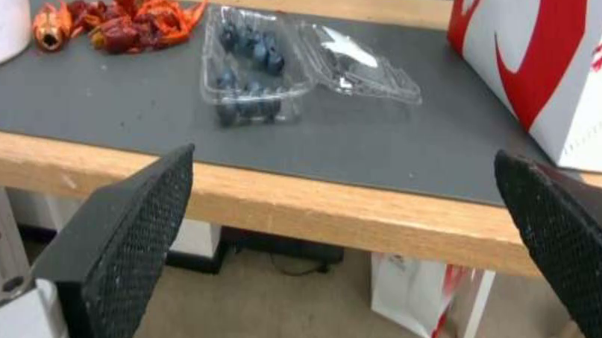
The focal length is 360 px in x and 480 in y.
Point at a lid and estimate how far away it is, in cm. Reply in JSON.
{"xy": [345, 63], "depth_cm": 37.1}
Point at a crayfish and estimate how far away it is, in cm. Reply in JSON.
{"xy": [140, 21], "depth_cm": 45.0}
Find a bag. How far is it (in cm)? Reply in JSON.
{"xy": [414, 290], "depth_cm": 107.0}
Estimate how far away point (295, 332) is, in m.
1.088
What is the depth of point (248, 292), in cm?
118.3
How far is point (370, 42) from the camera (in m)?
0.540
